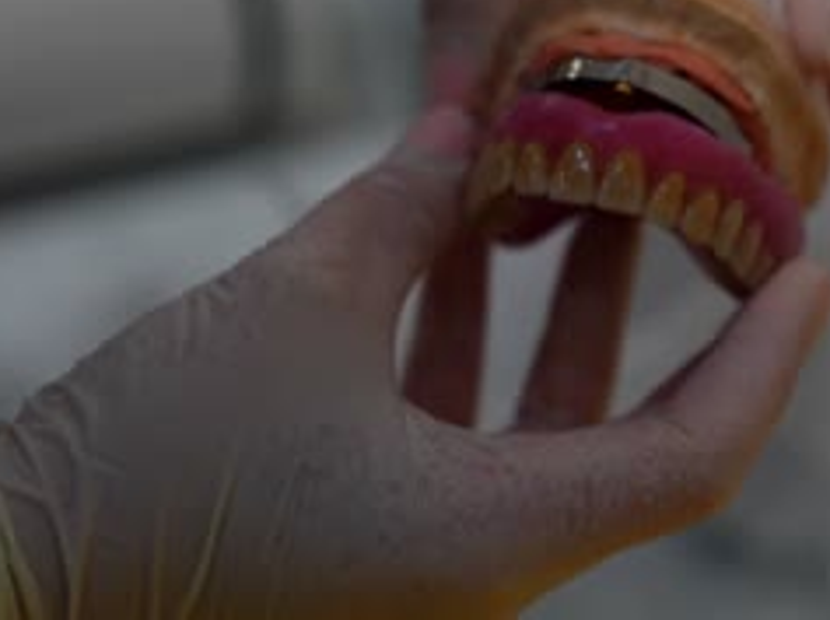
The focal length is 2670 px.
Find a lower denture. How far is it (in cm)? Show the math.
Pixel: (639, 176)
Opposite edges: (492, 134), (800, 222)
Size in pixels = √((800 - 492)² + (222 - 134)²) = 320 px
Real size ≈ 5.8 cm
Distance = focal length · real size / size in pixels = 2670 · 5.8 / 320 = 48.4 cm
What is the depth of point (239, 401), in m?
0.461
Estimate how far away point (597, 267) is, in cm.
56.8
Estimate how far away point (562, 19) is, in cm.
50.9
